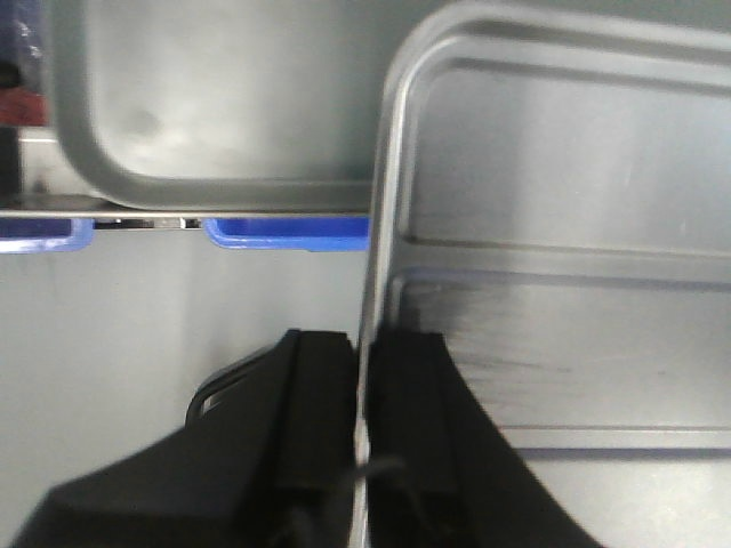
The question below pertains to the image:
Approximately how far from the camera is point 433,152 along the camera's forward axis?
0.127 meters

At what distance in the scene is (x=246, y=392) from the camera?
0.090 meters

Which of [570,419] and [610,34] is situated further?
[570,419]

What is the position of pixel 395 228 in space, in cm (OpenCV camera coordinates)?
(1.0, -0.5, 13.1)

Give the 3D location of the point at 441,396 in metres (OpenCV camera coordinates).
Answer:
(0.014, 0.024, 0.092)

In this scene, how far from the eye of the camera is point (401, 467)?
0.073m

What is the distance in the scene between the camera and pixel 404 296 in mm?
134

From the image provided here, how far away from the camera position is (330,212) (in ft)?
0.705

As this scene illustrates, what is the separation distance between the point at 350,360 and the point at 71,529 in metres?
0.060

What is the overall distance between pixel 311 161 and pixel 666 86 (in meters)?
0.125

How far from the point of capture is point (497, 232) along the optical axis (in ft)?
0.436

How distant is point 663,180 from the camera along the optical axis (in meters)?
0.134

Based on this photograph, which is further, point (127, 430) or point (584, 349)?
point (127, 430)

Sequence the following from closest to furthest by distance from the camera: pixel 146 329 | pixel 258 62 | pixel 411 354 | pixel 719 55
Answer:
pixel 411 354
pixel 719 55
pixel 258 62
pixel 146 329

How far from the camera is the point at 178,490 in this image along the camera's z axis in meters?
0.061

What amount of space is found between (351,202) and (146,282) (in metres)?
0.783

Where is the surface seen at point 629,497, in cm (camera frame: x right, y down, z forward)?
(7.5, 6.7, 15.4)

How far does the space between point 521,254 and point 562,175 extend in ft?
0.068

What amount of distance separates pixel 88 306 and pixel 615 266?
924 millimetres

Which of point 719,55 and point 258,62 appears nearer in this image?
point 719,55

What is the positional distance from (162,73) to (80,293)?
0.812m

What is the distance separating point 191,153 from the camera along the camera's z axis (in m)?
0.213

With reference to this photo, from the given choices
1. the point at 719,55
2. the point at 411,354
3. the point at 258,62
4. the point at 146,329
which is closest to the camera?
the point at 411,354
